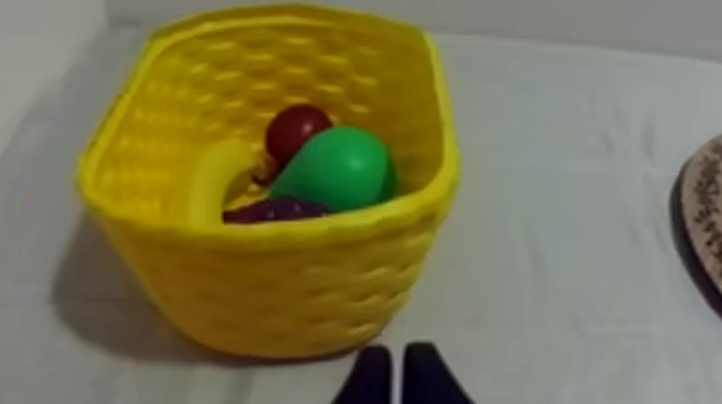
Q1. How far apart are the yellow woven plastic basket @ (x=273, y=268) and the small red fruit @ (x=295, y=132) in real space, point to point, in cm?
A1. 16.8 centimetres

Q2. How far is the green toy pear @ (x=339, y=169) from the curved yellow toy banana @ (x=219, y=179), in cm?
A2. 11.1 centimetres

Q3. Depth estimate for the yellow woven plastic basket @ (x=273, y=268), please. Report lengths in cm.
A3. 28.2 centimetres

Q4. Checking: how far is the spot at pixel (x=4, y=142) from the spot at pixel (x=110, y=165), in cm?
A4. 25.6 centimetres

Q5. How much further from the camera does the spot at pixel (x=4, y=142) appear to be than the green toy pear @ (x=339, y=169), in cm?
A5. 13.2 centimetres

